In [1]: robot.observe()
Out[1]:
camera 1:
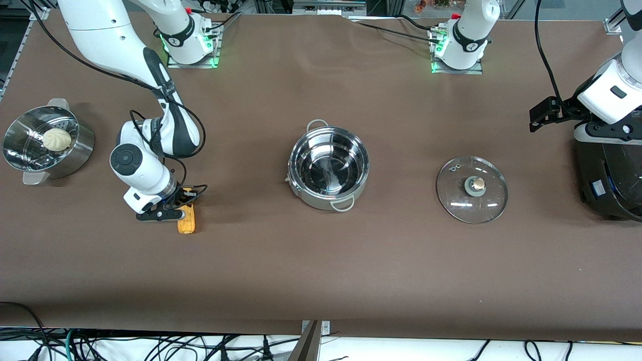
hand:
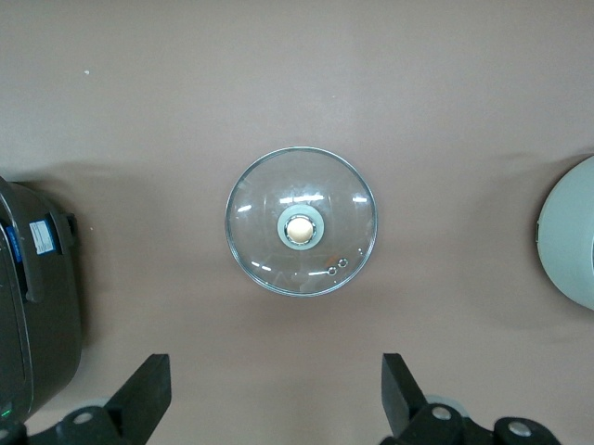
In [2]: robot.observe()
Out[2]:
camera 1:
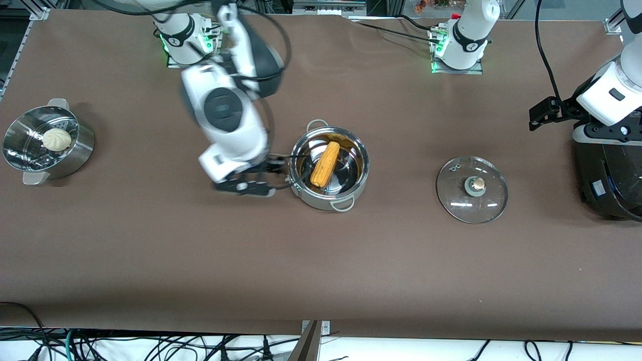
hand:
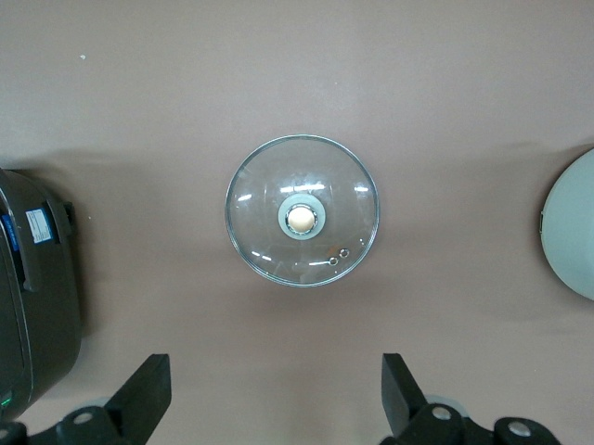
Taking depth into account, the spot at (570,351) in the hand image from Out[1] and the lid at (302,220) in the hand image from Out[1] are 49.3 cm apart.
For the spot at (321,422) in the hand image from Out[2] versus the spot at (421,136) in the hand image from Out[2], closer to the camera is the spot at (421,136) in the hand image from Out[2].
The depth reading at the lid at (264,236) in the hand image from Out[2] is 57.1 cm.
